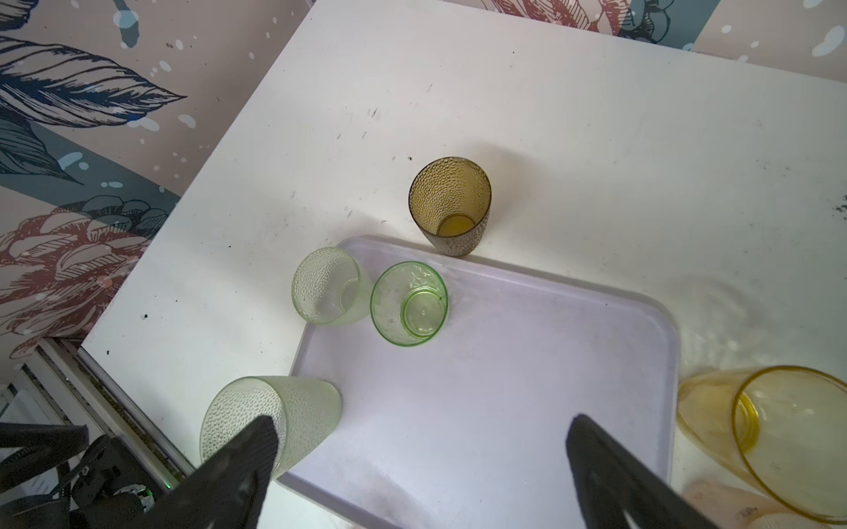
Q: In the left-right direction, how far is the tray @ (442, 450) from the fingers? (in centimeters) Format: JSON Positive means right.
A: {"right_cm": 2.3}
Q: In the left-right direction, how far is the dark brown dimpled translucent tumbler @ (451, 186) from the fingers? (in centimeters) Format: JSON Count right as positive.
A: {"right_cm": 3.5}
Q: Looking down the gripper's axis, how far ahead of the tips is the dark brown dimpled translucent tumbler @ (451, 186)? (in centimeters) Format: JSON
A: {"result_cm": 25.7}
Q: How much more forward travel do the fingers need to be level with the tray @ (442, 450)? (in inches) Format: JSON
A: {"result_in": 5.0}
